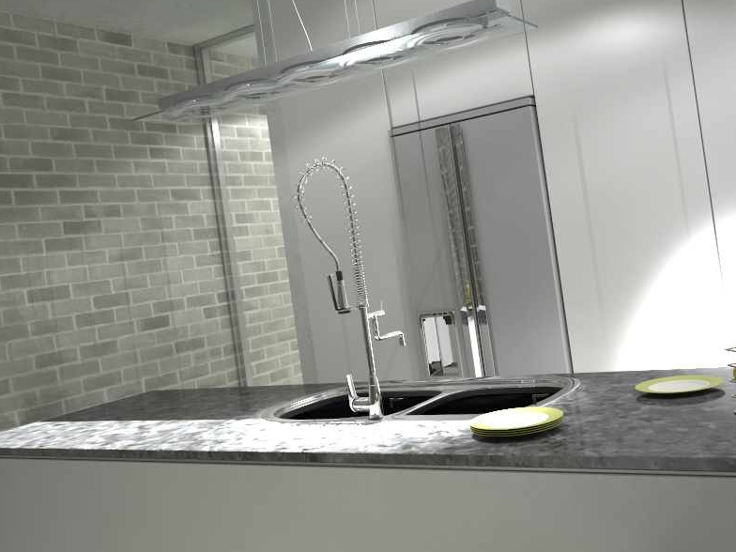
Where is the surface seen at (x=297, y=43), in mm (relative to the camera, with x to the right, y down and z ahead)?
(-369, -1211, 4310)

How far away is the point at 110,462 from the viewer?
2455mm

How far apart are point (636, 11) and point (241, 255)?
3092 millimetres

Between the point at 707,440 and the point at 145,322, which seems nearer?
the point at 707,440

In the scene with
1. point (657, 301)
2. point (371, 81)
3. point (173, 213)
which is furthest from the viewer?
point (173, 213)

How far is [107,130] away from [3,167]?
28.7 inches

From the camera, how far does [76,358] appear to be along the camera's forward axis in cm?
466

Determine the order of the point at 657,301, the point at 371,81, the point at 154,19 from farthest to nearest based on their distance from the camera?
the point at 154,19
the point at 371,81
the point at 657,301

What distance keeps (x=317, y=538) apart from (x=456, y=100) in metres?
2.35

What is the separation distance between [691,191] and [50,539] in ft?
8.60

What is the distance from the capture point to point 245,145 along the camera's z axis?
5439mm

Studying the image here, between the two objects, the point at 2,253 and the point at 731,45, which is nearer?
the point at 731,45

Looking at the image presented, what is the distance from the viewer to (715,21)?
3.15 m

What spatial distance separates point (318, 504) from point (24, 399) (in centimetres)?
288

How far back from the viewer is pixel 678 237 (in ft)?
10.9

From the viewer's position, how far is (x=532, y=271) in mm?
3649

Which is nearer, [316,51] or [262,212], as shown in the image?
[316,51]

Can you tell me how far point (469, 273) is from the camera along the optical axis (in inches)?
151

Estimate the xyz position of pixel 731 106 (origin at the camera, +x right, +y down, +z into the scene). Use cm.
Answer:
(141, -66, 315)

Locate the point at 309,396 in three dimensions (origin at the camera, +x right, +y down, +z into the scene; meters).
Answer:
(-0.20, 0.41, 2.86)

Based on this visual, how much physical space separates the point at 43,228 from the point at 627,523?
3800mm

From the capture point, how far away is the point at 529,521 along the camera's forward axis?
172cm

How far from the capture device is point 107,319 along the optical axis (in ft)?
15.9
